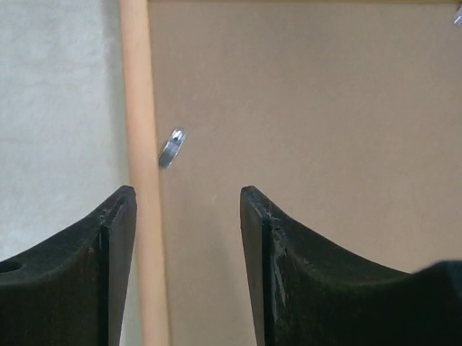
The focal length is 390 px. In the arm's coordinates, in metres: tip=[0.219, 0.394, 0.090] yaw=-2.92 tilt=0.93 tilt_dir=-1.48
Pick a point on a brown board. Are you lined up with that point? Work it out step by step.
Brown board: at (383, 113)
Going straight down, the gripper lands at: (168, 183)
Offset right in the image: about 0.135 m
Offset up in the image: about 0.042 m
Image right, in the arm's axes = (cos(yaw), sin(yaw)) = (cos(-2.92), sin(-2.92)) = (-0.976, -0.220)
Image up, in the arm's axes = (-sin(yaw), cos(yaw)) = (0.220, -0.976)
Move = offset right * image right + offset up * image up = 0.135 * (-0.976, -0.220) + 0.042 * (0.220, -0.976) = (-0.123, -0.071) m
Target = tip + move = (0.219, 0.394) + (-0.123, -0.071) = (0.096, 0.323) m
Length of the move = sqrt((-0.123)^2 + (-0.071)^2) = 0.142 m
Lined up (within 0.02 m)? 0.142 >= 0.02, so no
